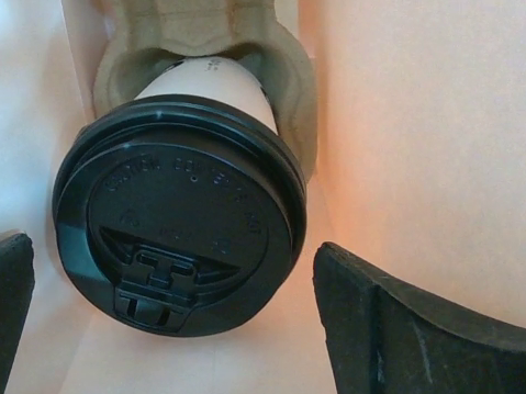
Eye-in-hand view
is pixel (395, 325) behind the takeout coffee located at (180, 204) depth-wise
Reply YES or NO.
NO.
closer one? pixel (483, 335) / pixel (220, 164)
Pixel (483, 335).
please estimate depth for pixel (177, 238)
14.6 centimetres.
